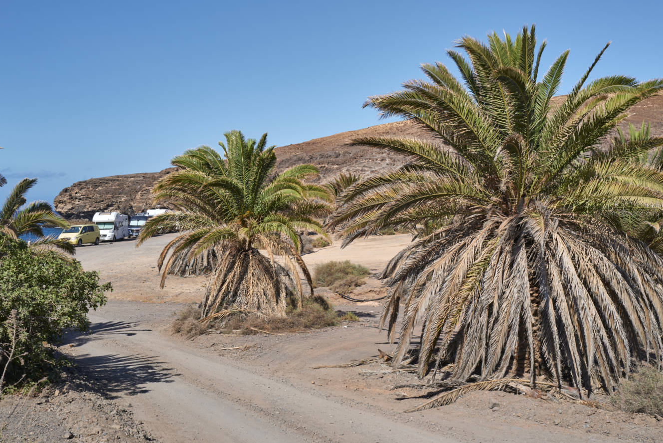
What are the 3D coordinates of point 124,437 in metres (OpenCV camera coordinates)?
(-2.36, 2.46, 6.97)

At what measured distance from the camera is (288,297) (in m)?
16.7

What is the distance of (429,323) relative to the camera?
8.71 m

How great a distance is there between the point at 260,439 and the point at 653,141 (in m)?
6.76

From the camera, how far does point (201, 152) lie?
16651 millimetres

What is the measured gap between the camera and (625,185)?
306 inches

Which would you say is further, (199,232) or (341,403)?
(199,232)

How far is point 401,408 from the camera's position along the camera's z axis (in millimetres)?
8353

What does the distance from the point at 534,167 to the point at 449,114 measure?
1.55 metres

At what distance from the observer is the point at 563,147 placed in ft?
28.2

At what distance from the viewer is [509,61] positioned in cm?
936

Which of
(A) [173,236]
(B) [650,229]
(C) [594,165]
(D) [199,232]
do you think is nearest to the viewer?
(C) [594,165]

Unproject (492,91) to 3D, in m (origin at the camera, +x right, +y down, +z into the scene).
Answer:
(2.50, -2.01, 8.80)

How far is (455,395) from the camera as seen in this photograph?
328 inches

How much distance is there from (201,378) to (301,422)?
305cm

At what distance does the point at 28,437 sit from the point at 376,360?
620 cm

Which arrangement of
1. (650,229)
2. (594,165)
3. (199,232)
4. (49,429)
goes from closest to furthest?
(49,429) → (594,165) → (650,229) → (199,232)

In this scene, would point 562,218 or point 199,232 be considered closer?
point 562,218

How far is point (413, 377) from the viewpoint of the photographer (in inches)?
383

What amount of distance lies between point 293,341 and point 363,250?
21734 millimetres

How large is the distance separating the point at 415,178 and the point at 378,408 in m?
3.56

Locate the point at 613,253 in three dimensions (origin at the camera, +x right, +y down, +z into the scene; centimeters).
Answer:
(434, 49, 874)
